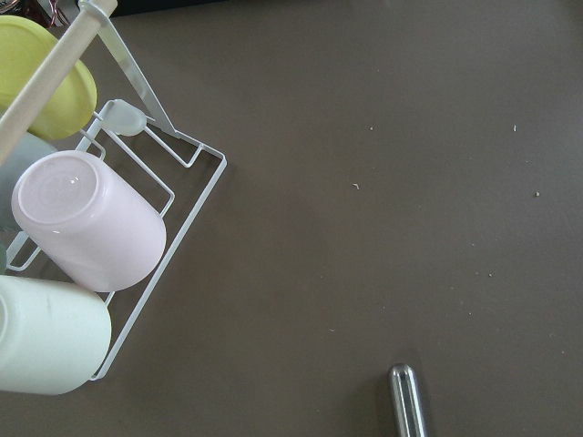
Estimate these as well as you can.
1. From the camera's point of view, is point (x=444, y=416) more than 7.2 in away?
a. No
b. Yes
b. Yes
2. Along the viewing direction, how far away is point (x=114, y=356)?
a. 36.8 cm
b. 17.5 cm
a. 36.8 cm
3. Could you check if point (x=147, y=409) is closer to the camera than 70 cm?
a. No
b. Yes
b. Yes
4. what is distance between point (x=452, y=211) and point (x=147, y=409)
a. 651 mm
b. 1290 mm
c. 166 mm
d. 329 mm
d. 329 mm
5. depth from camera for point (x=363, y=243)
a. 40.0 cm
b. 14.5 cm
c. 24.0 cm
a. 40.0 cm
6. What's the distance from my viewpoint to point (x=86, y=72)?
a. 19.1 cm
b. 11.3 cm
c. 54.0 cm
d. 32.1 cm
d. 32.1 cm
